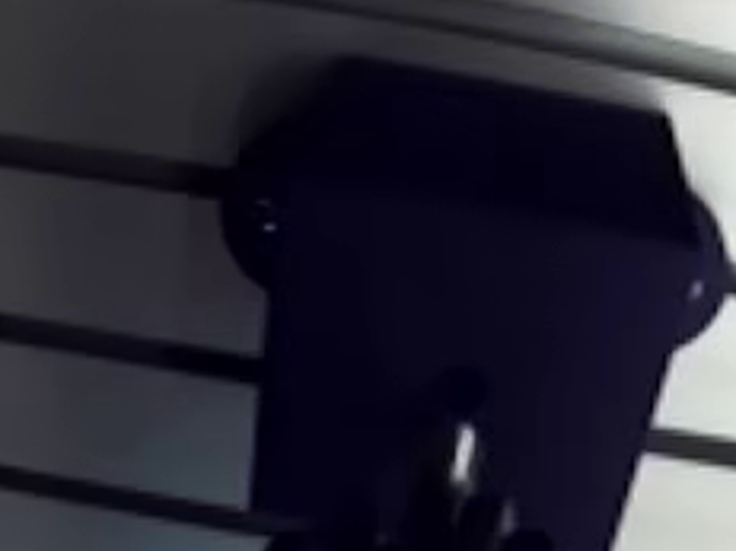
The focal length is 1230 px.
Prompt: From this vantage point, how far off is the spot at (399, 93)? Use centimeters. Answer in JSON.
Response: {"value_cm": 25.5}

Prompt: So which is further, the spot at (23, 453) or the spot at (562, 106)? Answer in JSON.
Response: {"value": "spot at (23, 453)"}

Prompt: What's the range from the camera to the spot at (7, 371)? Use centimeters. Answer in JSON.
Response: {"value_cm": 32.2}

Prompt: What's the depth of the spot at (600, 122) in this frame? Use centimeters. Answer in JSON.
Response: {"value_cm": 25.6}

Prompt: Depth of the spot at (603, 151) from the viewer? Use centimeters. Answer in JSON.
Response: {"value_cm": 24.1}

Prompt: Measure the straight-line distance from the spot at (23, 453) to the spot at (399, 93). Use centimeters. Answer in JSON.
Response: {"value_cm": 15.7}

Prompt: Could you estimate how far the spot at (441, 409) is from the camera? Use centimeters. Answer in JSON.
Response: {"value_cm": 22.1}

